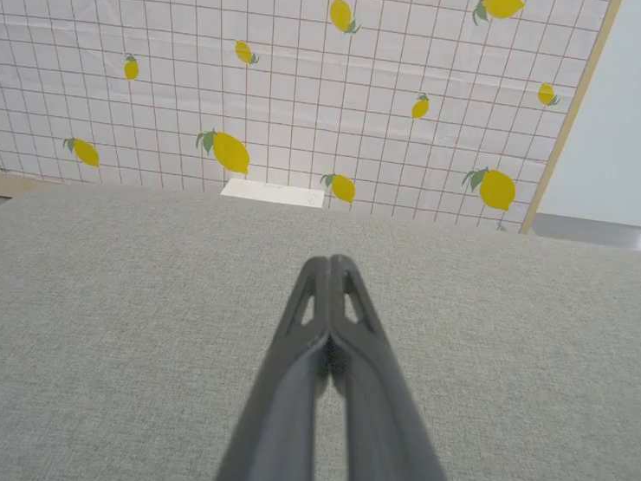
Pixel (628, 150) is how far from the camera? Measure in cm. about 104.7 cm
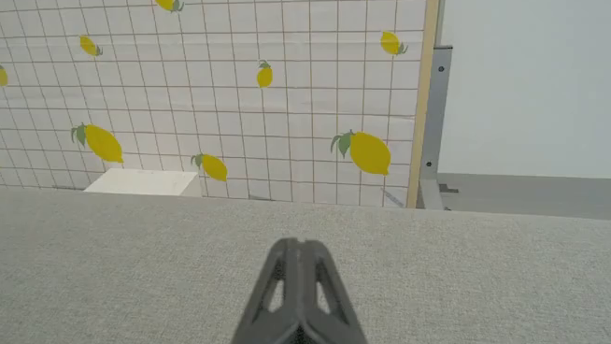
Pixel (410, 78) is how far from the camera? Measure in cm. about 84.9 cm
